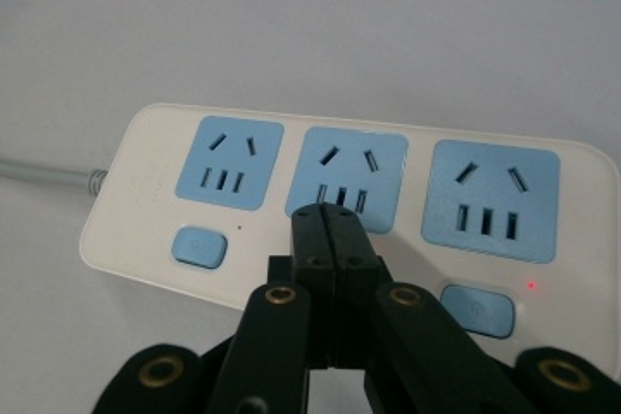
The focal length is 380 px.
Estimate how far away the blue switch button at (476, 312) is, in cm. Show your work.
Actual size ≈ 1.1 cm
Opposite edges: (472, 330), (482, 289)
Apparent size = √((482 - 472)² + (330 - 289)²) = 42 px
Distance = focal length × actual size / apparent size = 380 × 1.1 / 42 = 10.0 cm
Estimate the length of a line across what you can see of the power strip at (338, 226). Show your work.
Actual size ≈ 16.4 cm
Opposite edges: (99, 196), (619, 262)
Apparent size = √((619 - 99)² + (262 - 196)²) = 524 px
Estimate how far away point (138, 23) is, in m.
0.22
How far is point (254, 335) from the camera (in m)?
0.06
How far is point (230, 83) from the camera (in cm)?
18.5
